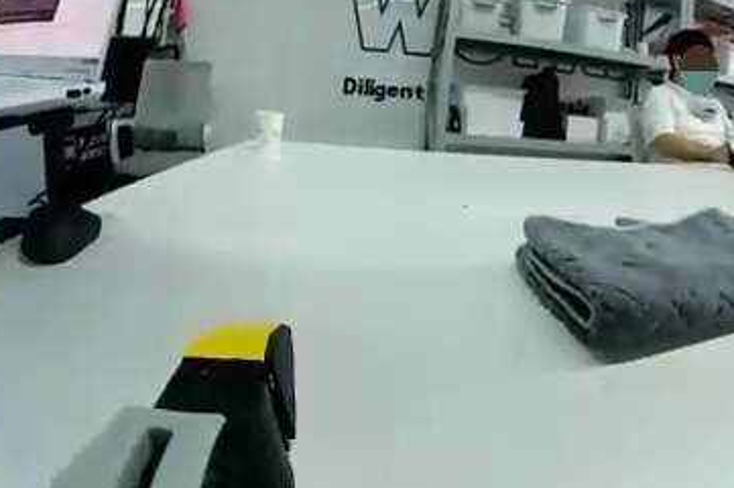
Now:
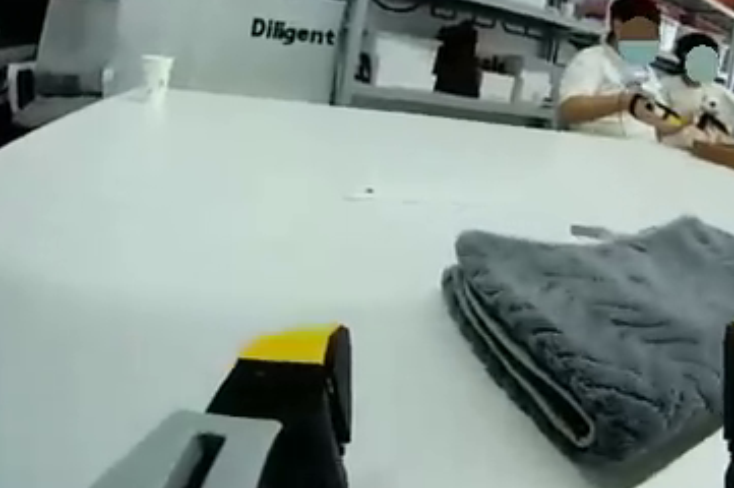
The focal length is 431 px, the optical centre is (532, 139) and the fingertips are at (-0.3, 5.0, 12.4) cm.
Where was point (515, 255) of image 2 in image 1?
[564, 230]
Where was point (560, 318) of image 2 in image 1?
[587, 259]
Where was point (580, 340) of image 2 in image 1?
[600, 273]
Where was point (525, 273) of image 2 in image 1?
[570, 239]
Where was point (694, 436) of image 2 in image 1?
[675, 338]
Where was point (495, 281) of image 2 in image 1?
[547, 242]
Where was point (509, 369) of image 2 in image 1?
[551, 293]
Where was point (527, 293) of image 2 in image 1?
[568, 247]
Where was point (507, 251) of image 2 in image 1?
[559, 227]
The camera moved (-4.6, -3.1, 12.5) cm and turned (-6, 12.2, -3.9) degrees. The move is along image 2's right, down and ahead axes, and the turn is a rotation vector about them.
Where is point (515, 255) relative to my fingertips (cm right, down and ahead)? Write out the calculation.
Match in image 1: (564, 230)
Lens distortion: small
Corrected for the turn = (564, 230) rotated by (6, -12.2, 3.9) degrees = (467, 183)
Disparity in y = 183 − 255 = -72 px
Pixels from centre = 183 − 139 = 44 px
Depth = (focal length × move down − pixels from centre × move ahead) / disparity = (431 × (-3.1) − 44 × 12.5) / (-72) = (-1336.1 − 550) / (-72) = -1886.1 / (-72) = 26.2 cm
Right of the camera ≈ -1.1 cm
Down from the camera ≈ 7.3 cm
Offset = (right, down, depth) − fingertips = (-1.1, 7.3, 26.2) − (-0.3, 5.0, 12.4) = (-0.8, 2.3, 13.8) cm
Between the fingers? no
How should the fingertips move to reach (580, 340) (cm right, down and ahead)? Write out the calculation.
Match in image 1: (600, 273)
Lens distortion: too large to triangulate
Depth by eye ≈ 17.9 cm
Right of the camera ≈ 2.2 cm
Down from the camera ≈ 9.1 cm
Offset = (right, down, depth) − fingertips = (2.2, 9.1, 17.9) − (-0.3, 5.0, 12.4) = (2.5, 4.1, 5.5) cm
Between the fingers? no
